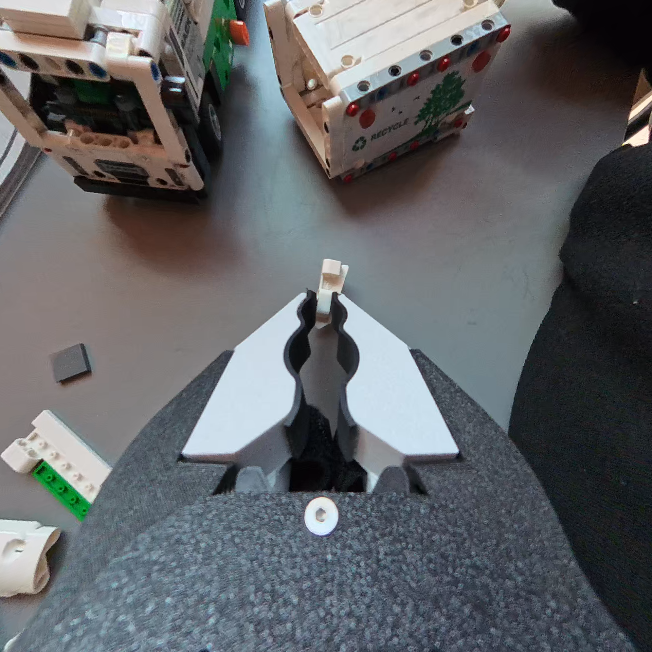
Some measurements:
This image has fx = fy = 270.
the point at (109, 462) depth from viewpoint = 14 centimetres
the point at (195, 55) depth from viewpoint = 13 centimetres
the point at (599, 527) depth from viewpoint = 11 centimetres
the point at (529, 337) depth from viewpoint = 17 centimetres
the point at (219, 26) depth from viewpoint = 15 centimetres
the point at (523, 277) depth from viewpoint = 17 centimetres
